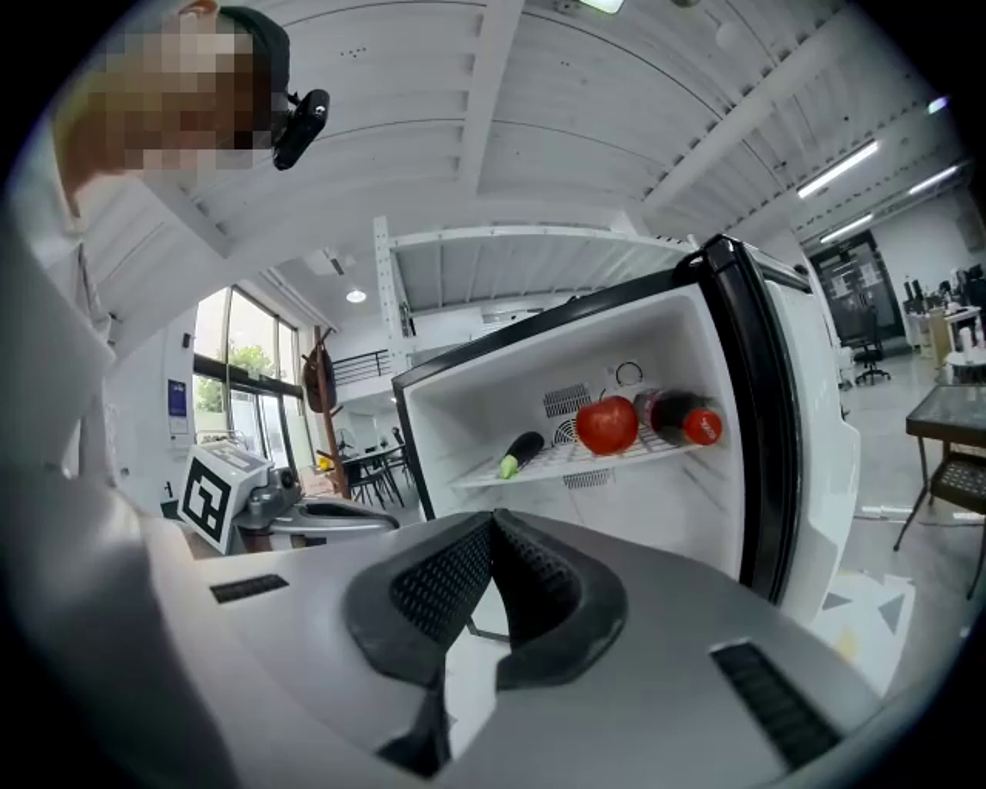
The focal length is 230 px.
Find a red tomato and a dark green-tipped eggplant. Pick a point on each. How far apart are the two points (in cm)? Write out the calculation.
Red tomato: pixel (606, 426), depth ≈ 25.6 cm
Dark green-tipped eggplant: pixel (521, 455), depth ≈ 34.2 cm
Offset across the image ≈ 10.5 cm
Depth offset = 34.2 - 25.6 = 8.6 cm
Distance = √(offset across the image² + depth offset²) = √(10.5² + 8.6²) = 13.6 cm
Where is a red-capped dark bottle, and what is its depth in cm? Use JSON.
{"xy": [675, 415], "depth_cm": 18.9}
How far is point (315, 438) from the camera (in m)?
4.84
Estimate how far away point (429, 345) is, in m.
0.71
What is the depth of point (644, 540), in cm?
36.1
